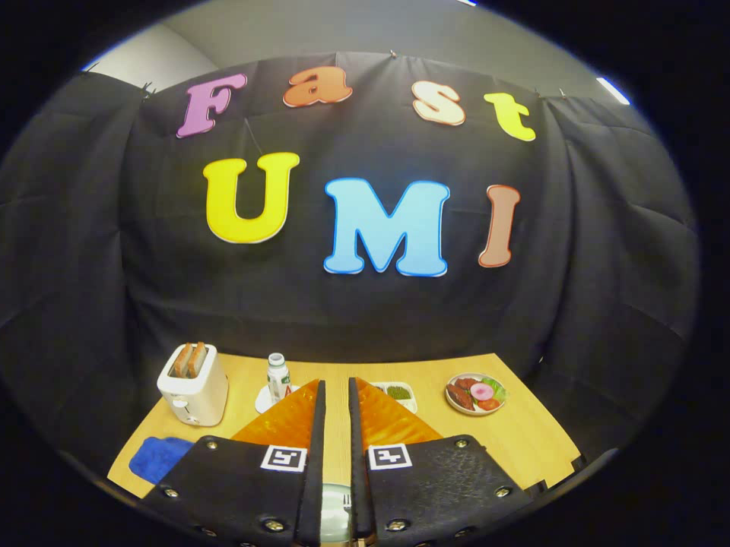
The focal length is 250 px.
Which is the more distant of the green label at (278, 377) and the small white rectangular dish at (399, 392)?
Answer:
The small white rectangular dish
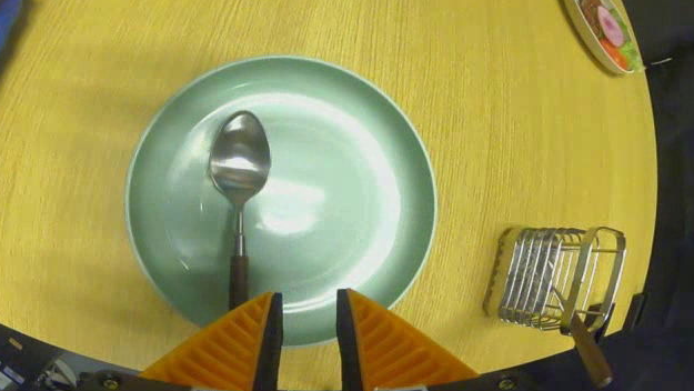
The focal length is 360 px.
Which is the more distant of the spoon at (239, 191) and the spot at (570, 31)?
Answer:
The spot at (570, 31)
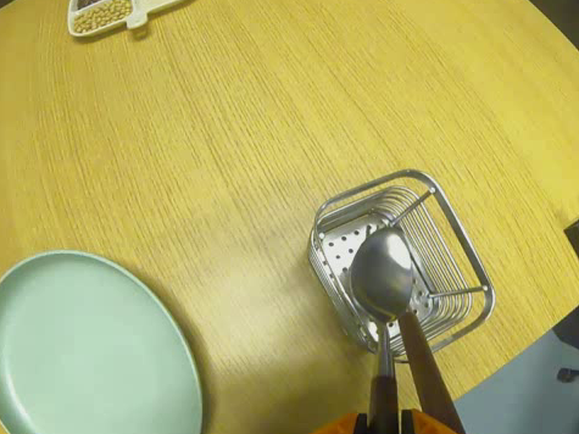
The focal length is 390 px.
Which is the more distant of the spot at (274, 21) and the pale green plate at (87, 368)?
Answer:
The spot at (274, 21)
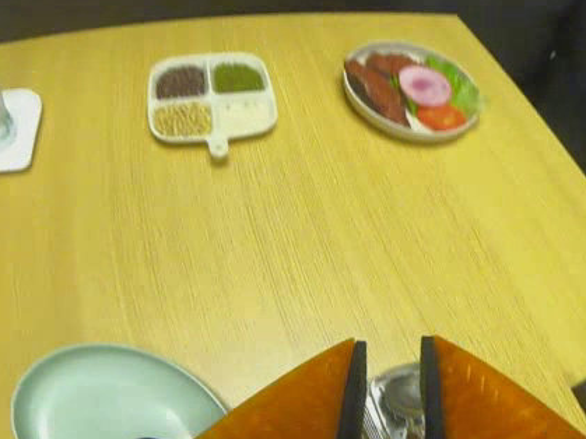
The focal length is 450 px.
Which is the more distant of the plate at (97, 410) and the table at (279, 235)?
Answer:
The table
